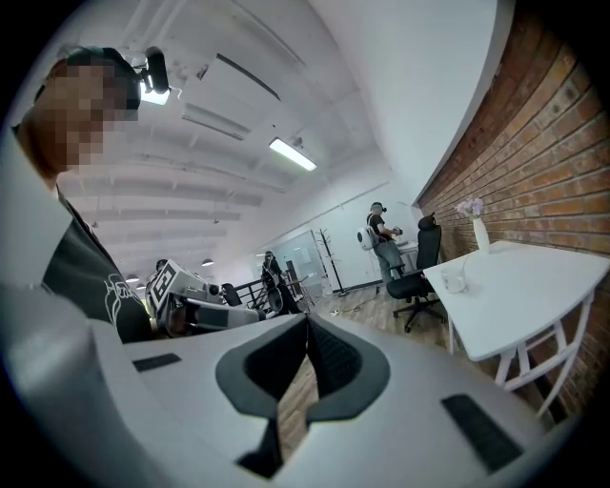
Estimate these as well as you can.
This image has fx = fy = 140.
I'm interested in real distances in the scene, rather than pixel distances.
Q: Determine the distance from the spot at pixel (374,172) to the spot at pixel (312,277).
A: The distance of the spot at pixel (374,172) from the spot at pixel (312,277) is about 3.22 m.
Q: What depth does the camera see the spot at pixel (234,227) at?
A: In this image, the depth of the spot at pixel (234,227) is roughly 5.25 m.
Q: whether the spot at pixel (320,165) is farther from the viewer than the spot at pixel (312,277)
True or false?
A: false
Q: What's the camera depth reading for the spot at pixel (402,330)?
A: The spot at pixel (402,330) appears at a camera distance of 1.32 m.
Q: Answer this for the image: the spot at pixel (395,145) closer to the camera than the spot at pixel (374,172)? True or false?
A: true
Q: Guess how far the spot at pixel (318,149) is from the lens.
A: The range from the camera to the spot at pixel (318,149) is 2.85 m.
